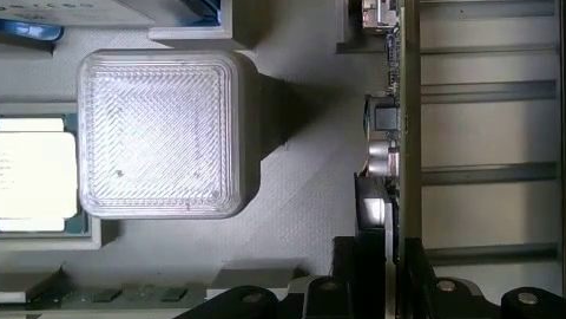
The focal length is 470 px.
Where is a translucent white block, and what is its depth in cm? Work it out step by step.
Pixel: (162, 132)
Endpoints: (78, 134), (262, 134)
Apparent span = 262 − 78 = 184 px
Real span ≈ 3.1 cm
Distance = focal length × real span / apparent span = 470 × 3.1 / 184 = 7.9 cm
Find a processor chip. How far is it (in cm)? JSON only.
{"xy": [30, 176], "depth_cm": 19.9}
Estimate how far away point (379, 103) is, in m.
0.156
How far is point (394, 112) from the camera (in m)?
0.149
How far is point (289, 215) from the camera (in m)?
0.216
